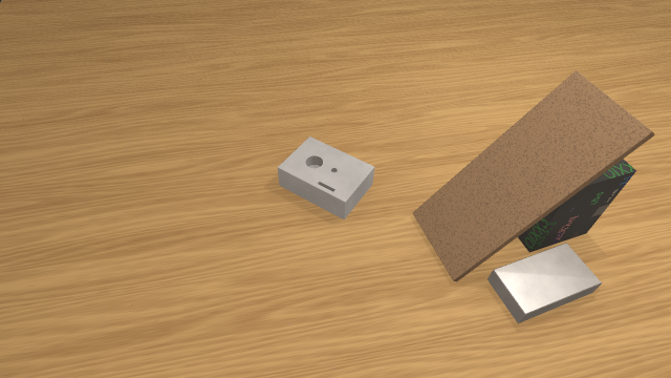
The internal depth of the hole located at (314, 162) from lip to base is 0.016 m.
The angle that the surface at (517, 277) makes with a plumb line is 90 degrees.
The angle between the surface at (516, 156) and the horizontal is 48 degrees.
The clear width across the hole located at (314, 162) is 0.022 m.
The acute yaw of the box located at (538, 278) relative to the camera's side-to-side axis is 21 degrees.
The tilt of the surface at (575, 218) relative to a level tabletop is 90 degrees.
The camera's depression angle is 49 degrees.
